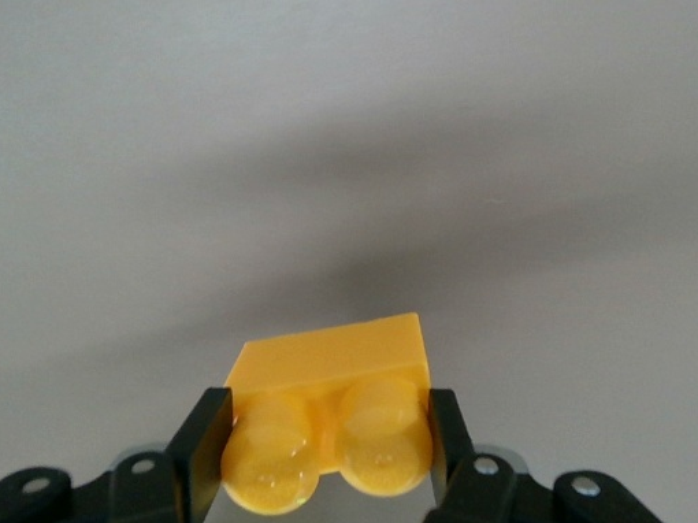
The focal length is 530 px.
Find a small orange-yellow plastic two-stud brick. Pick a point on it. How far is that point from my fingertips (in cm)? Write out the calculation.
Where the fingertips would meet: pixel (329, 414), depth ≈ 16.4 cm
Small orange-yellow plastic two-stud brick: pixel (329, 400), depth ≈ 15.6 cm
Forward = object depth − fingertip depth = 15.6 − 16.4 = -0.8 cm
Right of the fingertips ≈ 0.0 cm
Down from the fingertips ≈ -0.7 cm
Total distance = √(forward² + right² + down²) = √((-0.8)² + 0.0² + (-0.7)²) = 1.1 cm
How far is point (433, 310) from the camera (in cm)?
30.5
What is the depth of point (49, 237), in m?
0.284
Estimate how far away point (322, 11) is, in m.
0.259
